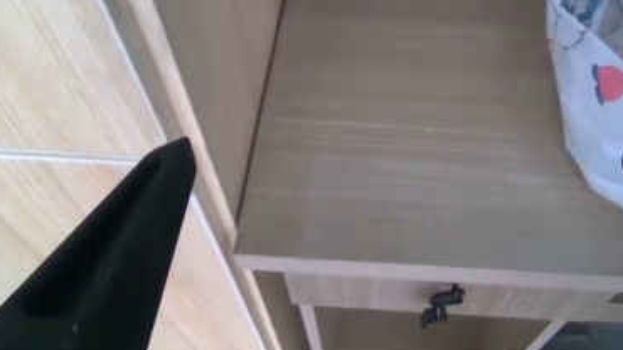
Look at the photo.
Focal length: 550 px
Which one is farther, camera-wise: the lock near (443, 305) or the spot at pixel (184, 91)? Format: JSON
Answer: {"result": "lock near (443, 305)"}
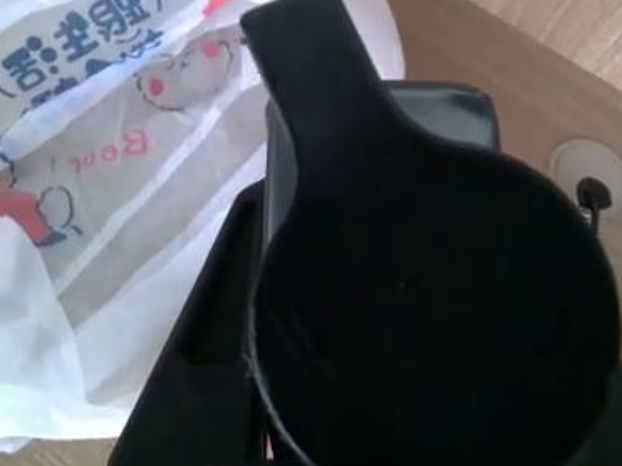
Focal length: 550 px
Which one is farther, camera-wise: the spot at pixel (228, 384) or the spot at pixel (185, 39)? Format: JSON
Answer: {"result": "spot at pixel (185, 39)"}
